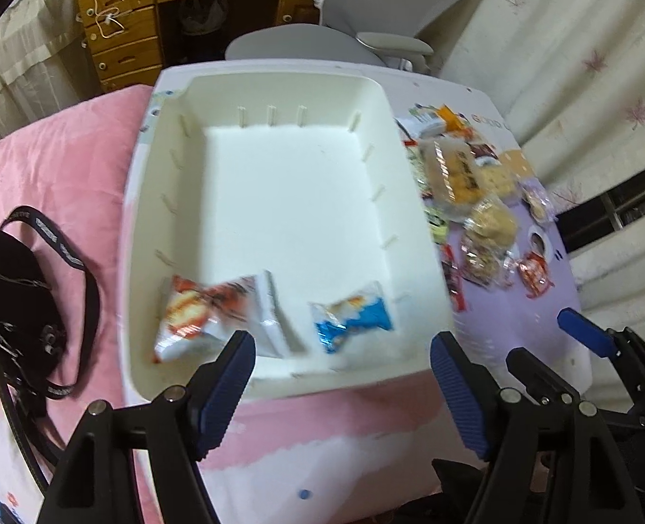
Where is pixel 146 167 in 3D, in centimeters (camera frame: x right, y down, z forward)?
(-15.4, -8.1, 21.2)

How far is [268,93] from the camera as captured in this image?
29.9 centimetres

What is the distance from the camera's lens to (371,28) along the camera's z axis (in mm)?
657

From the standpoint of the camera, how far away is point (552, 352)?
0.322 meters

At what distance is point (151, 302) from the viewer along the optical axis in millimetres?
216

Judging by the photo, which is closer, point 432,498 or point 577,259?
point 432,498

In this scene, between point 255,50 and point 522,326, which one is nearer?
point 522,326

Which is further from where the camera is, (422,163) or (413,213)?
(422,163)

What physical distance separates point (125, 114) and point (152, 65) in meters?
0.776

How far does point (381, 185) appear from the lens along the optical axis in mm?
310

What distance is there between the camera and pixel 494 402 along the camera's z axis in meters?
0.068

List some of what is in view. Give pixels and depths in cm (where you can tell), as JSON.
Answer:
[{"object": "red-and-white packet", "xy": [204, 313], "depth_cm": 20.5}, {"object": "blue packet", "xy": [352, 319], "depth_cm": 26.2}, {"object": "strap", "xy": [91, 305], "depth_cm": 32.8}, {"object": "small white-and-lilac table", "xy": [522, 338], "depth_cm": 31.8}, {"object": "wooden desk", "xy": [122, 11]}, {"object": "white tray", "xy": [293, 176], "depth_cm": 33.0}]

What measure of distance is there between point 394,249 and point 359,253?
3.8cm

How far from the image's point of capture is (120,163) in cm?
42.9

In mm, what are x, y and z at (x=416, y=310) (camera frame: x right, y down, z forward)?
(87, 45, 259)

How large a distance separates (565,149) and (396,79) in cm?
34.2

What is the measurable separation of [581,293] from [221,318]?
2.149ft

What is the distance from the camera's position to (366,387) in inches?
10.55
